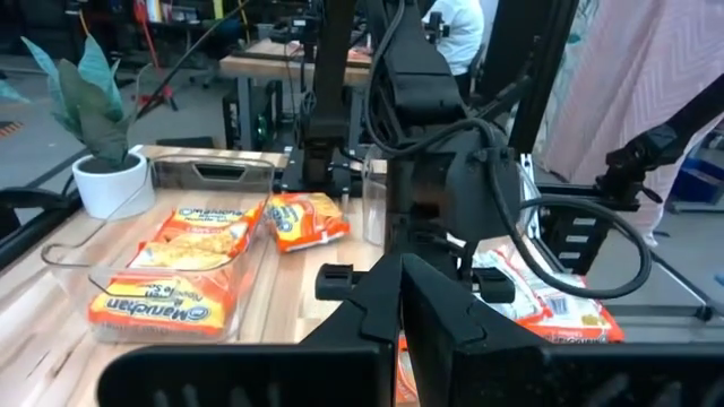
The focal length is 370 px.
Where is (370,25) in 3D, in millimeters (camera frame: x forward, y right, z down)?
(356, 5, -177)

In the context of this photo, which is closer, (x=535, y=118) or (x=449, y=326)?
(x=449, y=326)

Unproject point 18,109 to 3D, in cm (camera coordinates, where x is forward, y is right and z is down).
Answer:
(330.1, -316.1, -88.9)

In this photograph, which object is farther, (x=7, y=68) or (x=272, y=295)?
(x=7, y=68)

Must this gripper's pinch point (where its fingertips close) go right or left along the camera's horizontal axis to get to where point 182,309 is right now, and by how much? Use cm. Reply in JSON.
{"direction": "left", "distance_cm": 19.7}

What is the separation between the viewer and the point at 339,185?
67.0cm

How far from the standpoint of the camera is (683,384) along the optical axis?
0.035 metres

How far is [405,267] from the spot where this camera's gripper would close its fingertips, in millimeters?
17

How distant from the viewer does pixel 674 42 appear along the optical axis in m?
2.122

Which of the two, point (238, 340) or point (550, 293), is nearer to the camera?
point (238, 340)

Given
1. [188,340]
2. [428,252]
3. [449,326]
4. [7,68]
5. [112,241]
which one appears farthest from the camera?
[7,68]

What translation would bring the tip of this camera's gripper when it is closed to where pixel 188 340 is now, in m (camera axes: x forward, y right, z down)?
(0.262, -0.191, 0.118)

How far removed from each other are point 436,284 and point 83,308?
0.419 metres

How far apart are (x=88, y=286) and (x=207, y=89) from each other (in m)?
4.149

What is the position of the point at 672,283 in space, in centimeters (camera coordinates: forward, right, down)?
(196.5, 166.6, 41.6)

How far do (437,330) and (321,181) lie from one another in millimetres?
611

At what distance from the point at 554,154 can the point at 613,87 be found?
667mm

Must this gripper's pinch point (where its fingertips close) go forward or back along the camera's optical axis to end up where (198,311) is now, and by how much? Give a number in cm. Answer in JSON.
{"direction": "forward", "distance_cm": 26.5}

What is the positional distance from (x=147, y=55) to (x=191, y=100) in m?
0.652

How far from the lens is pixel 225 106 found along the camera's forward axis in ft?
8.015

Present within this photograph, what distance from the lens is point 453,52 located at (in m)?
2.060

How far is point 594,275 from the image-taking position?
1.970 metres

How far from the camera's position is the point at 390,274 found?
0.088 m

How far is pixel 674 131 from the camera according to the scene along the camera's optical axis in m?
0.625

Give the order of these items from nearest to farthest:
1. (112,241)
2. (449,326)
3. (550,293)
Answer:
1. (449,326)
2. (550,293)
3. (112,241)

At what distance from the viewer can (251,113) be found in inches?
80.63

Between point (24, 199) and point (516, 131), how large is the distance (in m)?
0.785
